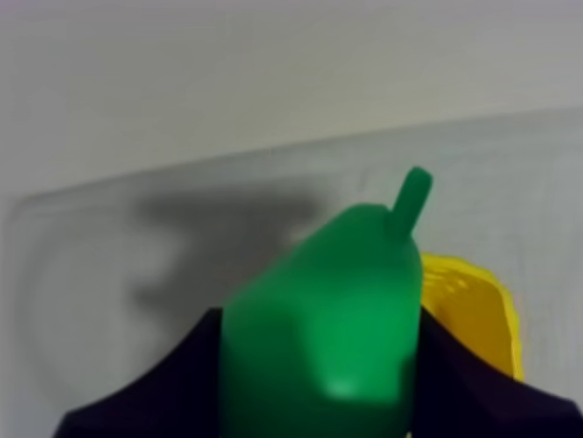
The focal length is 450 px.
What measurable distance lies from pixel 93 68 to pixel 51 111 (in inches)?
3.21

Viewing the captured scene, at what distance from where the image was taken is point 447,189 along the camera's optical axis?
38.3 centimetres

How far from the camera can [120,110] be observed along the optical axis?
1.189ft

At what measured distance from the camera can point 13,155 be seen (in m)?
0.42

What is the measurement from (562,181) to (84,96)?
16.79 inches

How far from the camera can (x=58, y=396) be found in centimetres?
42.7

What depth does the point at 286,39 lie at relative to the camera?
11.27 inches

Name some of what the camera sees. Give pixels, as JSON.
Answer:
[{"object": "pear", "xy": [325, 291]}]

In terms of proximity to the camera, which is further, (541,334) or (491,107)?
(491,107)

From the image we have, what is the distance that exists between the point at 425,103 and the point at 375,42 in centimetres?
9.7

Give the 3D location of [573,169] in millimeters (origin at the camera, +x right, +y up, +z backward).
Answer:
(260, 47, -356)

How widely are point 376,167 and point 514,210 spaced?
13.2 cm

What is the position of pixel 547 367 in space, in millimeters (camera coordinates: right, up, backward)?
(218, -127, -325)

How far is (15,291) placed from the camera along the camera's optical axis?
0.47 meters

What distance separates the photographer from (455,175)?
15.13 inches

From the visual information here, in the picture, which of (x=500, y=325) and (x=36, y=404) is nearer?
(x=500, y=325)

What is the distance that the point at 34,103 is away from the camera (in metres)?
0.34

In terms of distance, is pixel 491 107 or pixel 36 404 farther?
pixel 36 404
